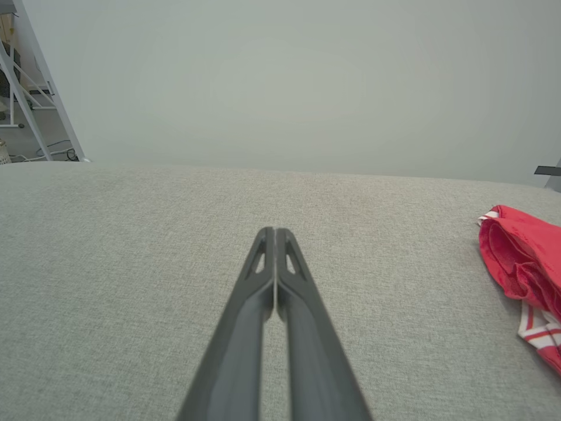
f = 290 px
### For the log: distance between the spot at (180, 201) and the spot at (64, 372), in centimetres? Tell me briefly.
Going straight from the spot at (180, 201) to the spot at (64, 372) covers 21.9 cm.

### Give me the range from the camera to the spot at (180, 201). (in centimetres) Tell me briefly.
Seen from the camera, the spot at (180, 201) lies at a depth of 36.8 cm.

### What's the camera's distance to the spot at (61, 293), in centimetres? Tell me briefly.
The spot at (61, 293) lies at roughly 24.6 cm from the camera.

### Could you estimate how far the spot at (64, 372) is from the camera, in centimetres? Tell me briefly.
The spot at (64, 372) lies at roughly 19.4 cm from the camera.

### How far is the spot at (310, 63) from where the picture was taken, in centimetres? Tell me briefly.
From the viewpoint of this photo, the spot at (310, 63) is 57.2 cm away.

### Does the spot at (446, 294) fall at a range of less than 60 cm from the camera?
yep

